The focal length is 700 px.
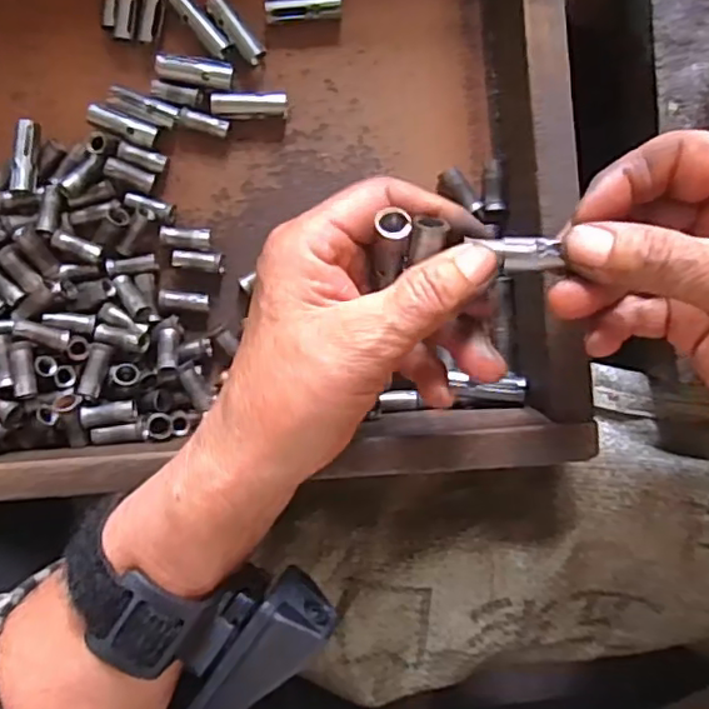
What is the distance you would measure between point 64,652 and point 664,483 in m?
0.260

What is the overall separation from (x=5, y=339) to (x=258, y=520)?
0.151 m

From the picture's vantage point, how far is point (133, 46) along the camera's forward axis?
32.8cm

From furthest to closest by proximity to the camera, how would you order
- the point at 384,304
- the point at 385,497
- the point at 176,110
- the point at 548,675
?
the point at 548,675 → the point at 385,497 → the point at 176,110 → the point at 384,304

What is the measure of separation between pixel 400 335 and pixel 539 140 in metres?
0.116

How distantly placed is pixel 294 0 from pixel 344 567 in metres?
0.279

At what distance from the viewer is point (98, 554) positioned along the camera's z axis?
26.0cm

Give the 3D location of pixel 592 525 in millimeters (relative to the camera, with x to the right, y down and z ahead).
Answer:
(105, 75, 339)

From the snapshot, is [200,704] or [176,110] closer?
[200,704]

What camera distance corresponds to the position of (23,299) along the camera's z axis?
1.050ft

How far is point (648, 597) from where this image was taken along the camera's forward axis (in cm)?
35.6

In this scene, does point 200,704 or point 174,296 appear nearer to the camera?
point 200,704

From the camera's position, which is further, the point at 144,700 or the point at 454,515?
the point at 454,515

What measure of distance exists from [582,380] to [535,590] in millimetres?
107

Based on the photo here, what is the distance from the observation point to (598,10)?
0.336 meters

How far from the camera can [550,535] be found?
0.343m

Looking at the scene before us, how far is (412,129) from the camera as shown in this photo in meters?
0.340

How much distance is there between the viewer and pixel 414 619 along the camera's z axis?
1.173 ft

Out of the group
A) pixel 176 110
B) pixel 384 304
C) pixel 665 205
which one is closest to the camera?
pixel 384 304

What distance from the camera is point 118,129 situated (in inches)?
12.86

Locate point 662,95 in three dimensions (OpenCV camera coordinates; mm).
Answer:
(132, -113, 310)

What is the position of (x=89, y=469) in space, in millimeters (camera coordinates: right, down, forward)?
(-116, 49, 304)

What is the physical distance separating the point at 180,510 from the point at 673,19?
285 mm
